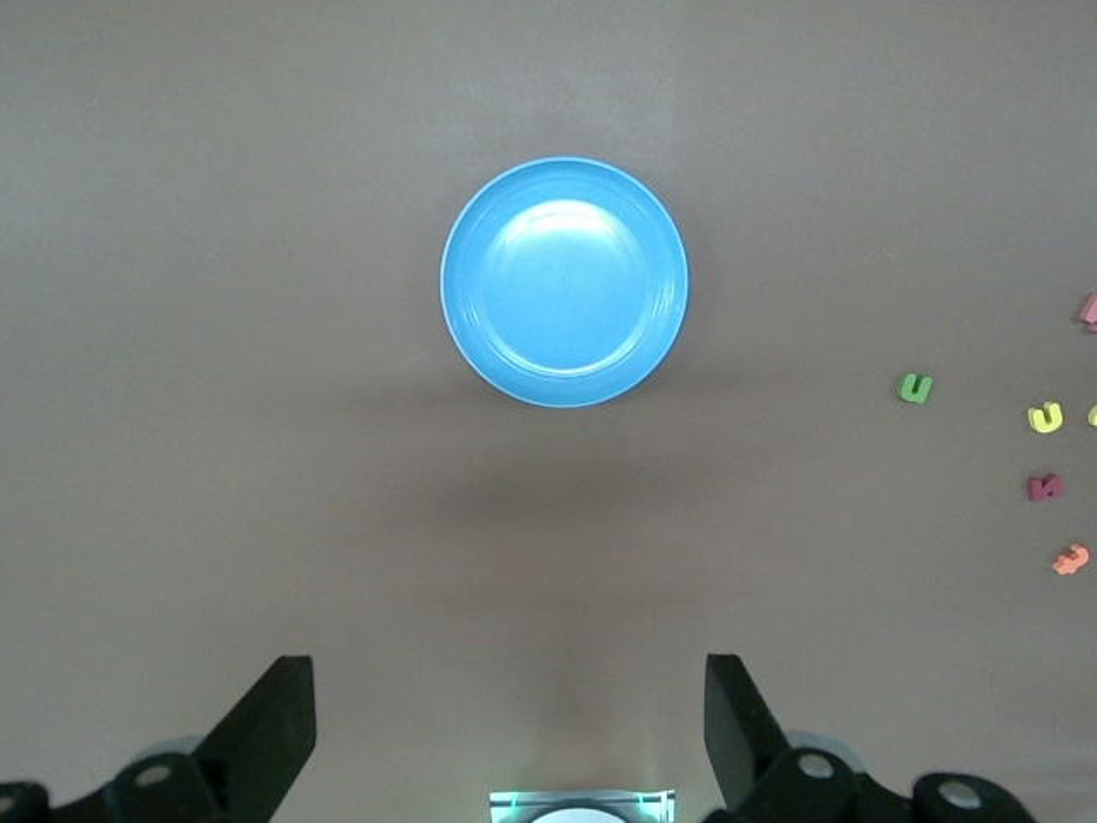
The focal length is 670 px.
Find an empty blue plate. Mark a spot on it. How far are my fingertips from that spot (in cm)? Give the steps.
Where the fingertips would meet: pixel (512, 670), depth ≈ 16.4 cm
Empty blue plate: pixel (564, 283), depth ≈ 54.3 cm
Ahead = object depth - fingertip depth = 54.3 - 16.4 = 37.9 cm
Right of the fingertips ≈ 1.9 cm
Down from the fingertips ≈ -17.3 cm
Total distance = √(ahead² + right² + down²) = √(37.9² + 1.9² + (-17.3)²) = 41.7 cm
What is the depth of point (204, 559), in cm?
61.3
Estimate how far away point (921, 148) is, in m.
0.52
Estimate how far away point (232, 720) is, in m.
0.12
